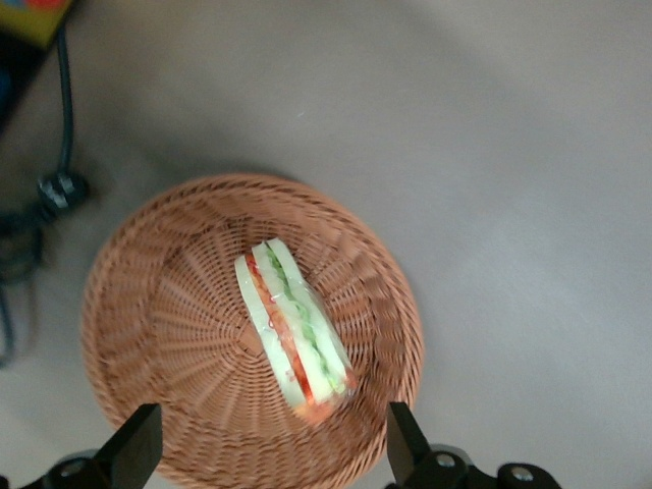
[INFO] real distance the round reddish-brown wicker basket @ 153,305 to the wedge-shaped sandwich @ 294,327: 15.0 centimeters
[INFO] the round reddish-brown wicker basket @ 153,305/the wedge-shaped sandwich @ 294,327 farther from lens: the round reddish-brown wicker basket
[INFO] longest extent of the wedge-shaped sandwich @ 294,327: 14.5 centimeters
